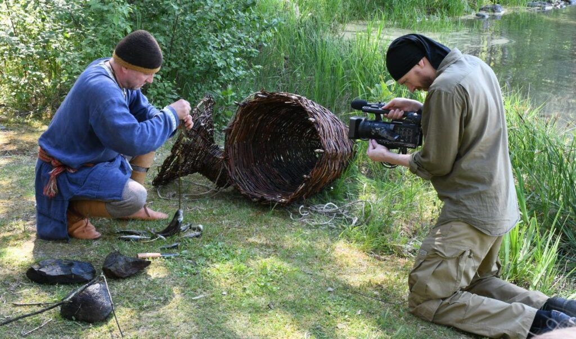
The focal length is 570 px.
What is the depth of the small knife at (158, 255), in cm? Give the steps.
Edge pixels: (137, 255), (179, 255)
Physical size across the line of sight ≈ 26.4 cm
Size in pixels = 179 − 137 = 42 px
Distance from the camera = focal length × physical size ÷ size in pixels = 570 × 26.4 ÷ 42 = 358.3 cm
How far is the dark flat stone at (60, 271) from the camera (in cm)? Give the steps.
Edge pixels: (25, 273), (96, 271)
Physical size across the line of sight ≈ 39.8 cm
Size in pixels = √((96 − 25)² + (273 − 271)²) = 71 px
Distance from the camera = focal length × physical size ÷ size in pixels = 570 × 39.8 ÷ 71 = 319.5 cm
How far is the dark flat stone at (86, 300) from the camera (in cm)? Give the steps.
Edge pixels: (60, 307), (112, 307)
Physical size across the line of sight ≈ 26.4 cm
Size in pixels = 112 − 60 = 52 px
Distance from the camera = focal length × physical size ÷ size in pixels = 570 × 26.4 ÷ 52 = 289.4 cm
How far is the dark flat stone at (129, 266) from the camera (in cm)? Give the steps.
Edge pixels: (105, 258), (143, 269)
Physical size across the line of sight ≈ 23.5 cm
Size in pixels = √((143 − 105)² + (269 − 258)²) = 40 px
Distance from the camera = focal length × physical size ÷ size in pixels = 570 × 23.5 ÷ 40 = 334.9 cm
